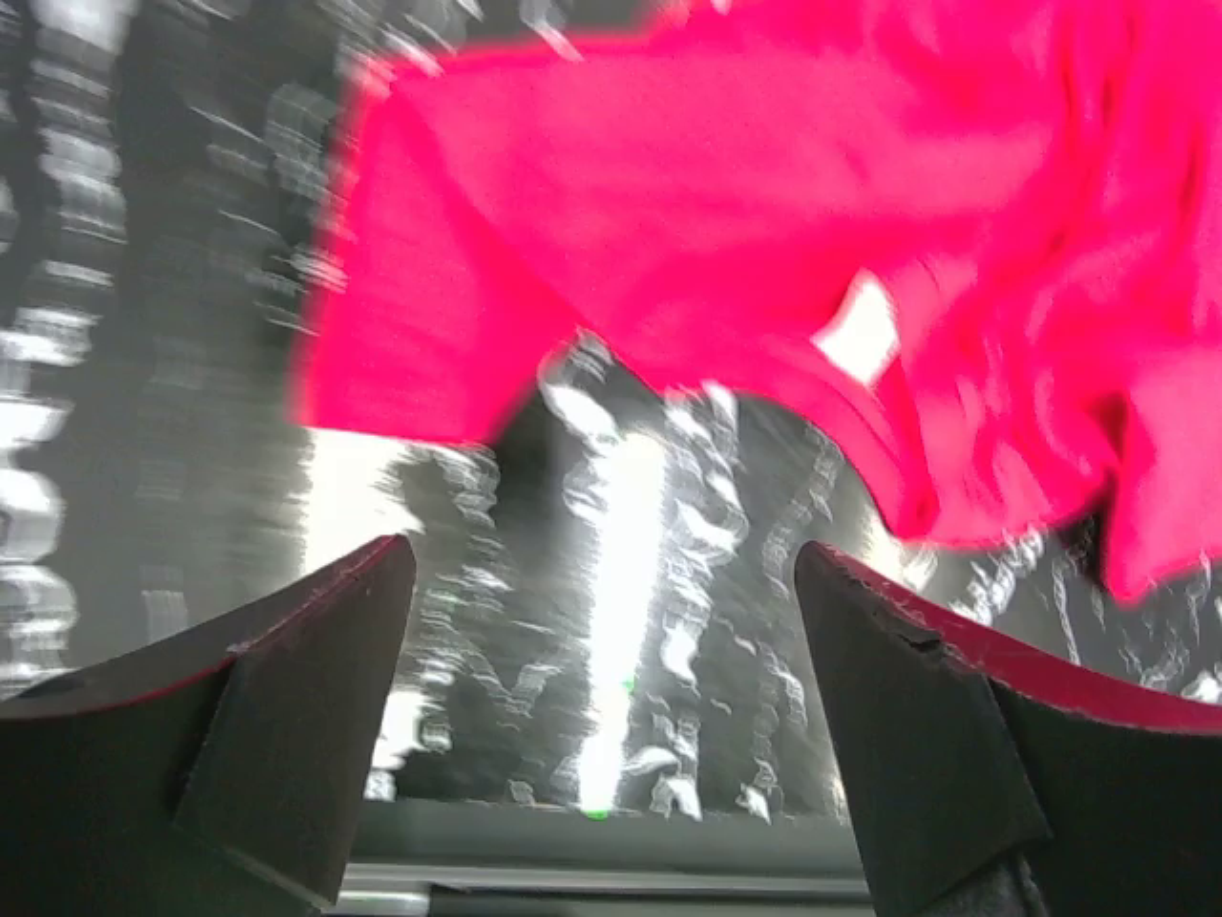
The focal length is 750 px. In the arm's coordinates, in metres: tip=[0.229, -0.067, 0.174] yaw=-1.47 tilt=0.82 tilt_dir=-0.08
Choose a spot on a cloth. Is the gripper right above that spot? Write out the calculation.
Cloth: pixel (923, 224)
Spot straight below the gripper: (535, 483)
Gap right in the image ≈ 0.173 m
Gap up in the image ≈ 0.117 m
Image right, in the arm's axes = (cos(yaw), sin(yaw)) = (cos(-1.47), sin(-1.47)) = (0.101, -0.995)
Image up, in the arm's axes = (-sin(yaw), cos(yaw)) = (0.995, 0.101)
Move = gap right × image right + gap up × image up = 0.173 × (0.101, -0.995) + 0.117 × (0.995, 0.101) = (0.134, -0.160) m
Target = tip + move = (0.229, -0.067) + (0.134, -0.160) = (0.363, -0.227) m
Distance to move = √(0.134² + (-0.160)²) = 0.209 m
Lined up (within 0.02 m)? 0.209 ≥ 0.02, so no
